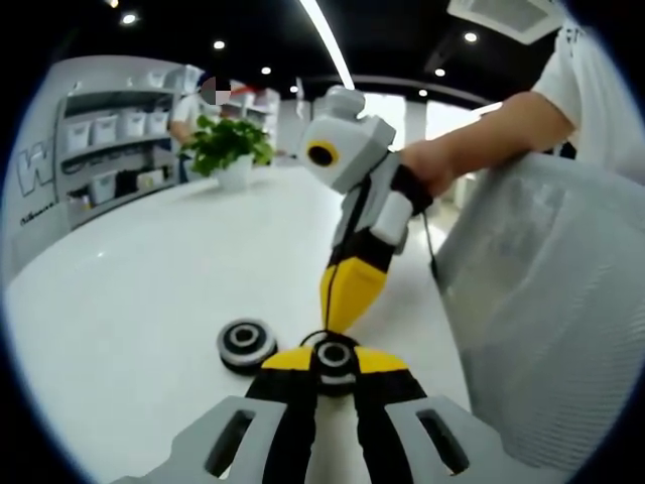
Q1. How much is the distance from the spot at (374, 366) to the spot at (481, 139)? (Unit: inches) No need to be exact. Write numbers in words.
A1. nine inches

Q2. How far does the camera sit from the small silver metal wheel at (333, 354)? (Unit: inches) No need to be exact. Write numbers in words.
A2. five inches

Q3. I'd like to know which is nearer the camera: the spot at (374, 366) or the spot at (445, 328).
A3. the spot at (374, 366)

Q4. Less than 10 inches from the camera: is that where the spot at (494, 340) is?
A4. yep

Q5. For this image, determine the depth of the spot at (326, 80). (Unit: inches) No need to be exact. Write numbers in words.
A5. one hundred forty-six inches

